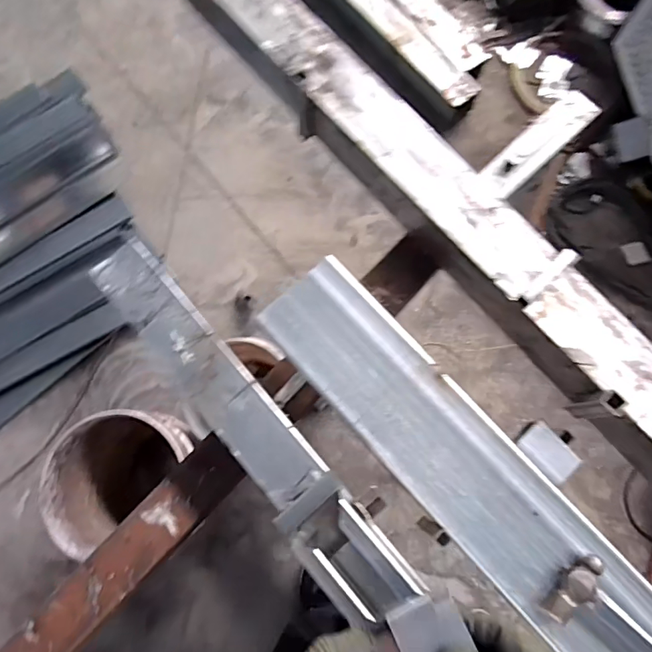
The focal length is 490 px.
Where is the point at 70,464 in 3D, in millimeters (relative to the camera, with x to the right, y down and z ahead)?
(-573, 312, 1092)

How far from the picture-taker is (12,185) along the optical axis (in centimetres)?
142.6

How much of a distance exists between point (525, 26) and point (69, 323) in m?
1.683

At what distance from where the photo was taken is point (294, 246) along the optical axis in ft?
4.883

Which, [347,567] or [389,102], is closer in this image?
[347,567]

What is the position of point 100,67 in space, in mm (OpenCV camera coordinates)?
(-729, -835, 1571)

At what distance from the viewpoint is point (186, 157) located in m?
1.524

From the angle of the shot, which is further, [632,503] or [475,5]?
[475,5]

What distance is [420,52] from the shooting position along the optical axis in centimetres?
145.6

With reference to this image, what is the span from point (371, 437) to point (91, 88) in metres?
1.486

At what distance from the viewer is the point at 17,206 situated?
1.438 m

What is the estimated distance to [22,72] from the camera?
159.4cm

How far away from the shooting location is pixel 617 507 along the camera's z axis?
1.310 metres

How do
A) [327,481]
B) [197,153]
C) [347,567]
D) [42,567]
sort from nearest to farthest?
1. [347,567]
2. [327,481]
3. [42,567]
4. [197,153]

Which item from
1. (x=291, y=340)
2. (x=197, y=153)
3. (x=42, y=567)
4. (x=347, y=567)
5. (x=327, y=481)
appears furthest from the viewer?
(x=197, y=153)

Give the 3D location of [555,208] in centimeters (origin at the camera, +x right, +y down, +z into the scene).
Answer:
(68.4, -34.9, 144.7)

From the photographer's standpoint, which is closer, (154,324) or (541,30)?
(154,324)

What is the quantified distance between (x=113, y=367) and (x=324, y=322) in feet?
3.043

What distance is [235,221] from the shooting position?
1.501 meters

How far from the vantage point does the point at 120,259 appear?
2.299 feet

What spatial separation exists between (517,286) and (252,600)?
43.86 inches

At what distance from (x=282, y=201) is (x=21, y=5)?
1.100 metres

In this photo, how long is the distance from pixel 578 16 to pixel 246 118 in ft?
3.489
